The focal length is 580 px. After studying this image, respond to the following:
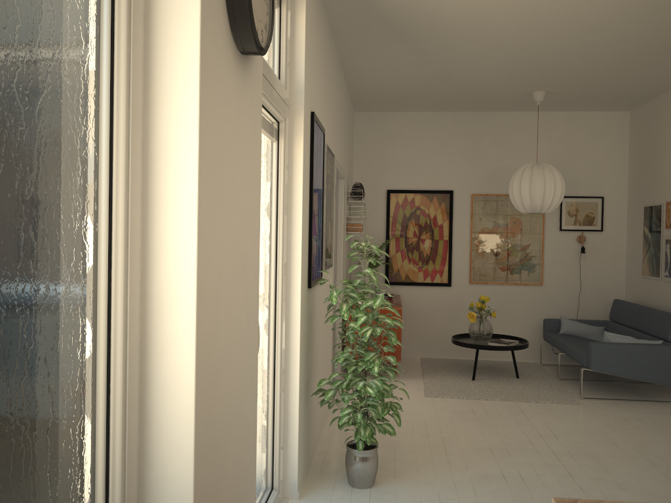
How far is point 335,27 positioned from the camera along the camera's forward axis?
417cm

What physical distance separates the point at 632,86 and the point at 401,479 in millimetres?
4394

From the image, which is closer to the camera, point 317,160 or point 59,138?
point 59,138

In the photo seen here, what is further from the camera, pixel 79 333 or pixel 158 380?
pixel 158 380

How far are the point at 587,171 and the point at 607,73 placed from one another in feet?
5.68

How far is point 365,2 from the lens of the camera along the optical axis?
3715 mm

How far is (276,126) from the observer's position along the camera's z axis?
291cm

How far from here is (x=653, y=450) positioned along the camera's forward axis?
12.8ft

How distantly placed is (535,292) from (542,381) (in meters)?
1.36

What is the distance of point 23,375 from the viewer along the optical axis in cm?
103

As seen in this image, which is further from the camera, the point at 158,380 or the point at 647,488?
the point at 647,488

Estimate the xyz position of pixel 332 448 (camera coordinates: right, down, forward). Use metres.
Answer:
(-0.02, 1.33, 3.84)

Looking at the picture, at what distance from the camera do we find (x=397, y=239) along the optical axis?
6.90 metres

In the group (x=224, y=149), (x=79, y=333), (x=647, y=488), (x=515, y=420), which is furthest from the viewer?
(x=515, y=420)

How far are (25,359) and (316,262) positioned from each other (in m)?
2.56

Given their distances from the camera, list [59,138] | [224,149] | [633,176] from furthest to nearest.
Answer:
[633,176], [224,149], [59,138]

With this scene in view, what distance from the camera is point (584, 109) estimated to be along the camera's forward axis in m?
6.60

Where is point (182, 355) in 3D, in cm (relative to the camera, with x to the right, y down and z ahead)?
(-37, 26, 141)

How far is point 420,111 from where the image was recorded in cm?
683

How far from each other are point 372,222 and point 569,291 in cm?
241

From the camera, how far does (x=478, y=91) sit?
5.88 metres

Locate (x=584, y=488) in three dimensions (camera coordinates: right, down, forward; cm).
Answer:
(141, 137, 328)

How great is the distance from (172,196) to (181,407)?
514 millimetres
